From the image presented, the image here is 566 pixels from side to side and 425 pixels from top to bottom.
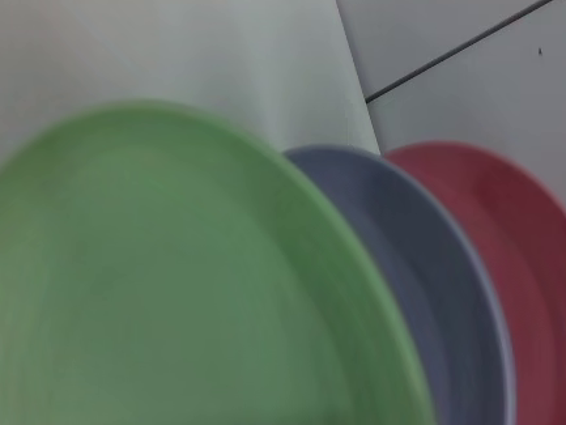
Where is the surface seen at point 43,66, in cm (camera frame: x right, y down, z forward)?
(-11.5, -7.0, 39.2)

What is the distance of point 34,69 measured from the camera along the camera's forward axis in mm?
388

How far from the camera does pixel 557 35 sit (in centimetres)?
44.8

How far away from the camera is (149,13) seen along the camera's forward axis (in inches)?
17.52

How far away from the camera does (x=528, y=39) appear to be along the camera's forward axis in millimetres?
463

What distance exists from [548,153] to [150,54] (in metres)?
0.23

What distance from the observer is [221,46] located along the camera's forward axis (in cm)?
49.8

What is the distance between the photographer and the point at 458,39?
50.1 cm

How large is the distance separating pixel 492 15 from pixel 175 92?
0.646 ft

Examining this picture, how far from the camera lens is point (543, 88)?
46.0 cm

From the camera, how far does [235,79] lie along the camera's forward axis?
0.50 meters

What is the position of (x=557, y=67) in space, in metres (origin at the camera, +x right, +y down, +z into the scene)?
(0.157, -0.083, 0.451)

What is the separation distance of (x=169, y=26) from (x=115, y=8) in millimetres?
33

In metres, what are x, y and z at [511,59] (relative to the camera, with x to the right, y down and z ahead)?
(0.137, -0.092, 0.473)

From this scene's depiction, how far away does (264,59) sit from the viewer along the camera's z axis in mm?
518
